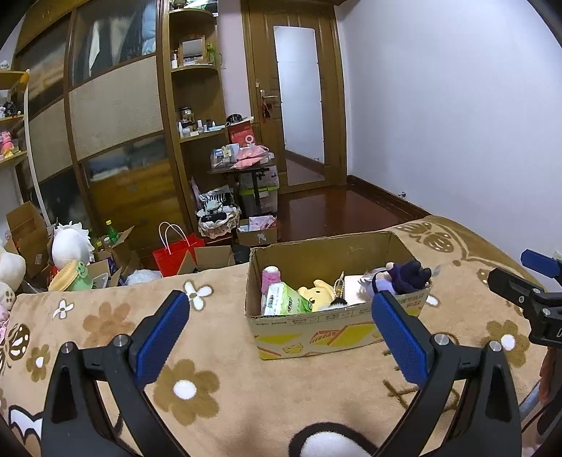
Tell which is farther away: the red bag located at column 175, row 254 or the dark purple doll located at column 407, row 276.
the red bag
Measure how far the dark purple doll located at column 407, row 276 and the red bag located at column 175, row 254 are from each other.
845 mm
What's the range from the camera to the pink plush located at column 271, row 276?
300 mm
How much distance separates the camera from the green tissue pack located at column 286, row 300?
259 mm
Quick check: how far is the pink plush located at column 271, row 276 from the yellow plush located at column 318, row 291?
92 mm
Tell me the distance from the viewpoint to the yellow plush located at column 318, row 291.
344 mm
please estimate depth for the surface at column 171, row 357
287 mm
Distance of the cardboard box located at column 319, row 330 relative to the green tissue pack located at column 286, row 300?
57 mm
